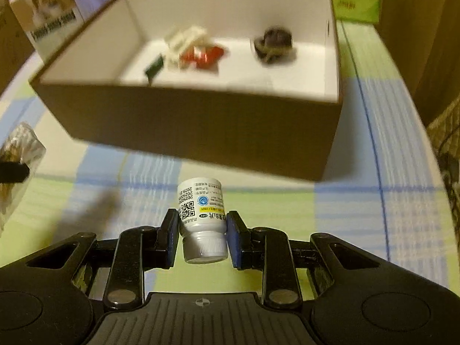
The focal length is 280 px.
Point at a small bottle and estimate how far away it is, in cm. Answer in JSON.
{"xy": [203, 227], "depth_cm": 11.7}
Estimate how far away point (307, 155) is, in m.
0.228
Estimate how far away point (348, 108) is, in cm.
30.5
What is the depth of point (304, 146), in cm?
21.9
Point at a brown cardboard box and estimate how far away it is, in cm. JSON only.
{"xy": [255, 116], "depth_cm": 20.9}
